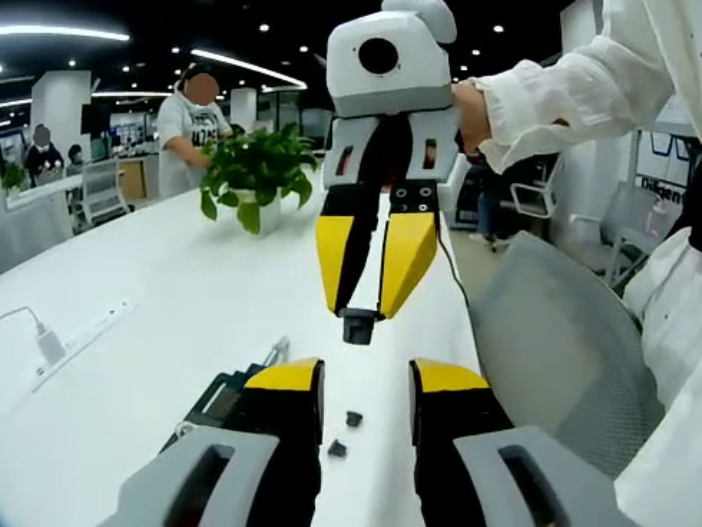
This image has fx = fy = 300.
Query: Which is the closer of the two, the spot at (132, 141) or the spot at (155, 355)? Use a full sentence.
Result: Depth-wise, of the spot at (132, 141) and the spot at (155, 355), the nearer is the spot at (155, 355).
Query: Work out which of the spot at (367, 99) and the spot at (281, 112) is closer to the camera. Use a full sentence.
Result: Between the spot at (367, 99) and the spot at (281, 112), the one more in the foreground is the spot at (367, 99).
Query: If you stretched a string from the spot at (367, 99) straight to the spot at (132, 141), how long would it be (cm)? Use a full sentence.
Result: Going straight from the spot at (367, 99) to the spot at (132, 141) covers 663.9 centimeters.
